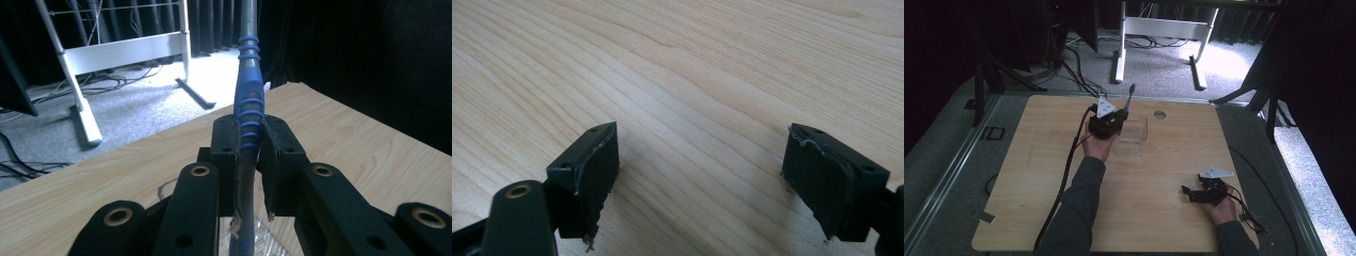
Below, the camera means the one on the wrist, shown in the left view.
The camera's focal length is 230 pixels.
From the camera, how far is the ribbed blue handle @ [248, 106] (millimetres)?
99 millimetres
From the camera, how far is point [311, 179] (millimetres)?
69 millimetres
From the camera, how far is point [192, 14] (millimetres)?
2086 millimetres
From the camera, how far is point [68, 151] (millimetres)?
1198 millimetres
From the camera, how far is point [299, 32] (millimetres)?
1317 millimetres
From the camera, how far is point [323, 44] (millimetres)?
1303 millimetres
